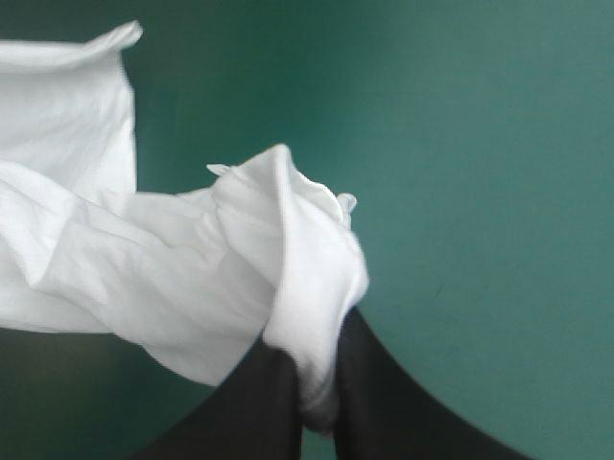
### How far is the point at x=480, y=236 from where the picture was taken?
Roughly 41.0cm.

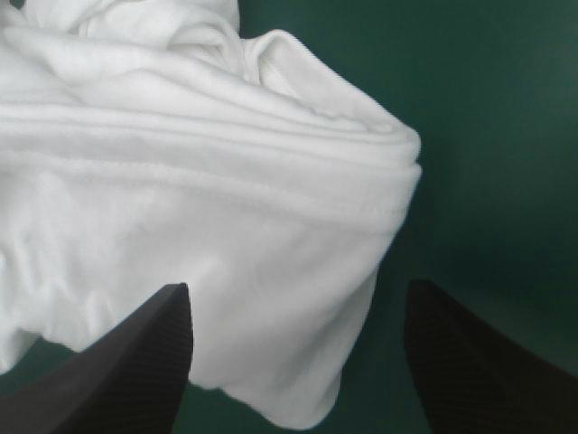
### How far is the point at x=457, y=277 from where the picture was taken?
Roughly 15.1cm.

